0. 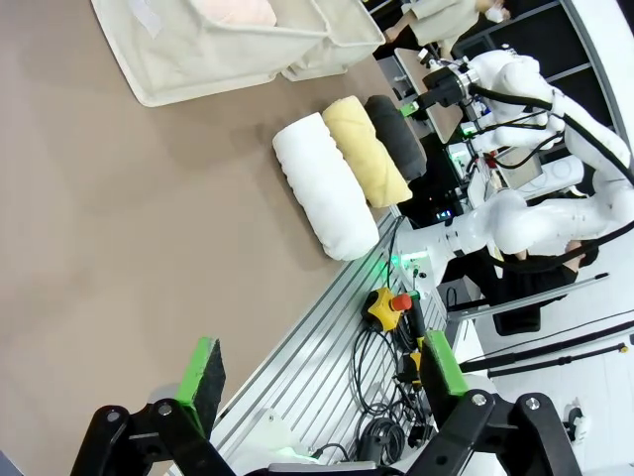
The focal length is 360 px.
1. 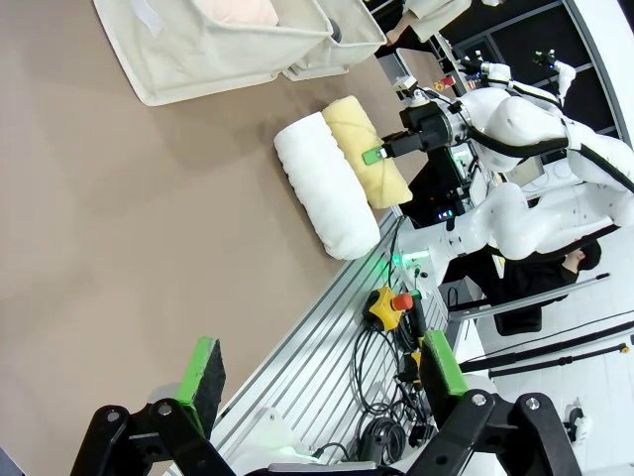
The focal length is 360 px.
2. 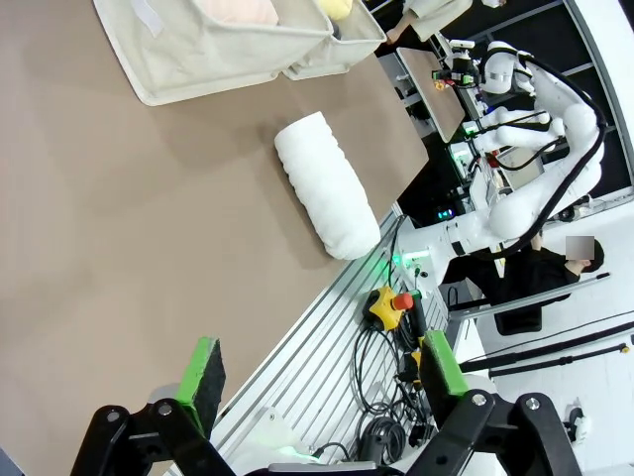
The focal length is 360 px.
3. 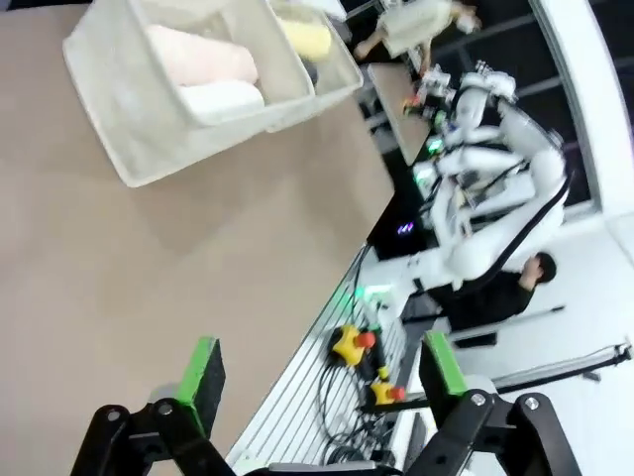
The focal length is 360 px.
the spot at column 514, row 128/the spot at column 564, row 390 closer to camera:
the spot at column 514, row 128
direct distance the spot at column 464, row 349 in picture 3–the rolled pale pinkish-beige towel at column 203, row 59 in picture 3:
295.8 centimeters
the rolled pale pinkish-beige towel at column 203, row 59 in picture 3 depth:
41.5 centimeters
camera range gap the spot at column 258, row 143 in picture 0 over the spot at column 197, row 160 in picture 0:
9.2 centimeters
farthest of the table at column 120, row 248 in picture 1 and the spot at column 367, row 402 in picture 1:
the spot at column 367, row 402 in picture 1
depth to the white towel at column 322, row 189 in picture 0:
48.4 centimeters
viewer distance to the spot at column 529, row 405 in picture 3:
8.6 centimeters
